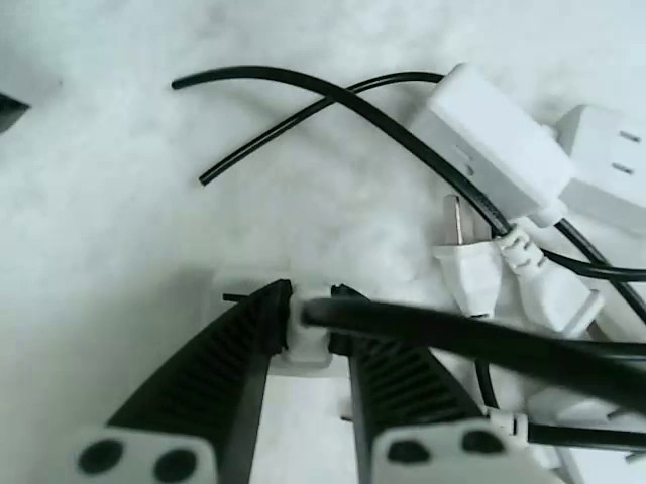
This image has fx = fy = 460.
Input: What is the depth value of the spot at column 117, row 381? Answer in inches. Number only.
Output: 5.6
Input: How far off is the spot at column 171, row 49 from whoever took this picture? Answer in inches. Number only.
Output: 6.6
Input: The spot at column 94, row 412 is how far from the camera? Answer in inches. Number only.
Output: 5.5
Input: Less than 10 inches from the camera: is that where the spot at column 328, row 414 is? Return a boolean.
Output: True
Input: Quick one: depth of the spot at column 149, row 273? Answer in inches. Number only.
Output: 5.8
